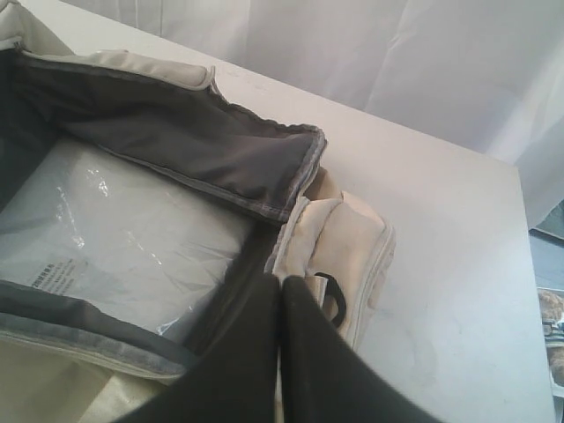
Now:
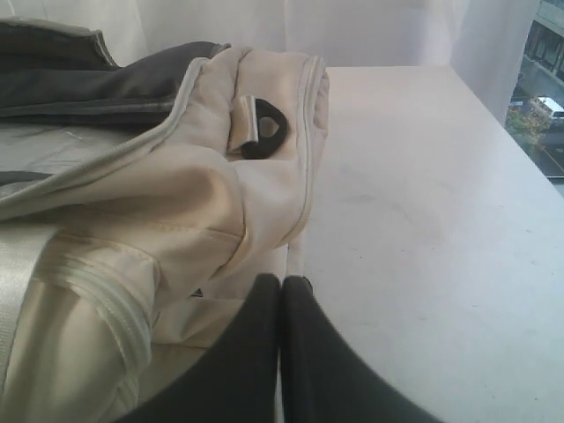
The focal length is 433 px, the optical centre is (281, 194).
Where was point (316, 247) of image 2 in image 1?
hidden
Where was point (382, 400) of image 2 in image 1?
on the gripper
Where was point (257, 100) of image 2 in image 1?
[329, 281]
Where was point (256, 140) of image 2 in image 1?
hidden
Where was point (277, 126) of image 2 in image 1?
[336, 310]
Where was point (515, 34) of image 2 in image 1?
out of view
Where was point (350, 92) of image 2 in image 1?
[414, 171]
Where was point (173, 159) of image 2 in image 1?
hidden
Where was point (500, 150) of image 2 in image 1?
[519, 298]
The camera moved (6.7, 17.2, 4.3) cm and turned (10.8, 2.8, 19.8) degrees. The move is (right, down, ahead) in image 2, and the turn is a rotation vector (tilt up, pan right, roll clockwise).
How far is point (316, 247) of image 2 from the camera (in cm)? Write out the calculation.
Match in image 1: hidden, so can't triangulate
Depth by eye ~ 36.1 cm
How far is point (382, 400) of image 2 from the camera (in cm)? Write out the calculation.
Match in image 1: it moves with the camera, so can't triangulate
Depth by eye ~ 6.5 cm
